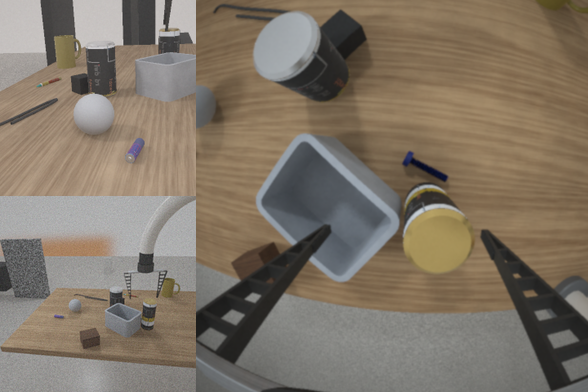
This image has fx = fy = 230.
Query: What is the depth value of the block located at (344, 33) (cm)? No need to be exact. Number only.
Result: 22
Query: I'd like to know which is nearer the camera: the bin located at (330, 201) or the can located at (436, 230).
Result: can
Query: distance point (392, 153) and the can located at (436, 230)
(in cm) No need to be exact. Number only.
Result: 15
Query: What's the range from the camera to the ball located at (197, 106) (cm)? No need to be exact. Number only.
Result: 23
Query: Point (444, 5) — depth (cm)? No need to be exact. Number only.
Result: 23
Query: point (392, 153) vs point (320, 326), which is further away
Result: point (320, 326)
Query: Give me the range from the camera to the bolt located at (424, 167). (in cm) No need to be exact. Number only.
Result: 27
